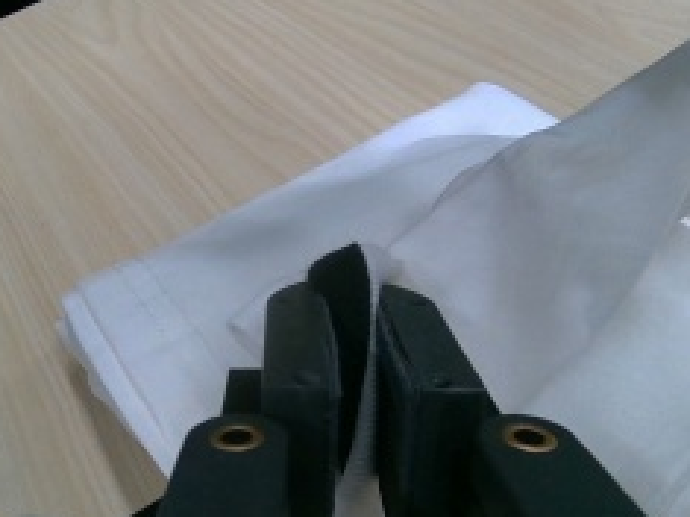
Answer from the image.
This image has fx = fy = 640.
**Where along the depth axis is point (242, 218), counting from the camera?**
Approximately 24.1 centimeters

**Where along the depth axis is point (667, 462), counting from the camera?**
Approximately 17.0 centimeters

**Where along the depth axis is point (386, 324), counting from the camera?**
Approximately 9.3 centimeters

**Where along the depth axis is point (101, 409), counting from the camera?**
Approximately 19.6 centimeters

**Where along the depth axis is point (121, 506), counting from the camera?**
Approximately 17.5 centimeters

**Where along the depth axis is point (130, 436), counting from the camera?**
Approximately 19.0 centimeters

